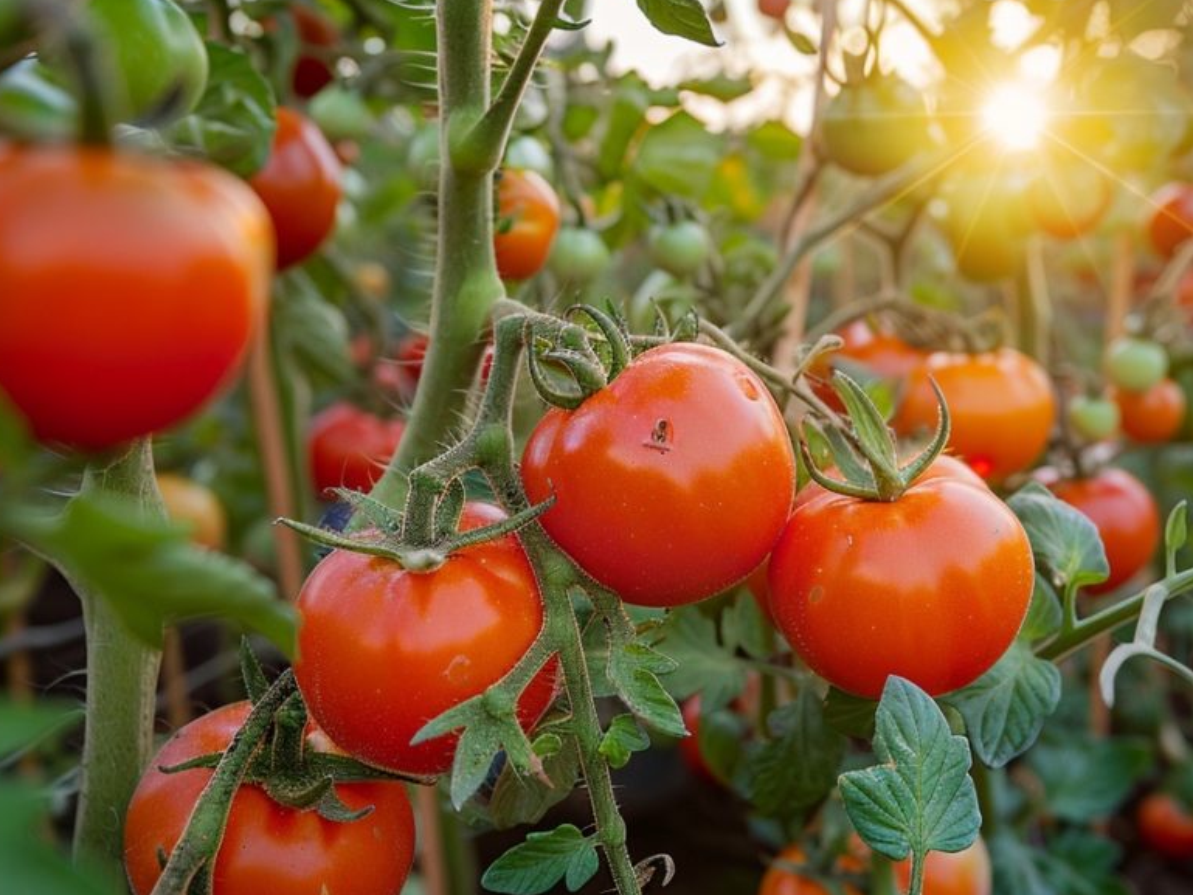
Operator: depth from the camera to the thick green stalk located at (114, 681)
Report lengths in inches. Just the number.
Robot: 18.0
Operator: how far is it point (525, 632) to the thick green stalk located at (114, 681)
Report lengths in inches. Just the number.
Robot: 6.4
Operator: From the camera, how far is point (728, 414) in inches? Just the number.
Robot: 15.6
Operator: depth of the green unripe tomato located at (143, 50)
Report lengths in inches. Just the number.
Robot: 15.5
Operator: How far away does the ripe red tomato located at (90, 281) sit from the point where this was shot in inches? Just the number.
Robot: 9.5
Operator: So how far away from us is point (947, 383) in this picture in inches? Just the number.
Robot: 26.7
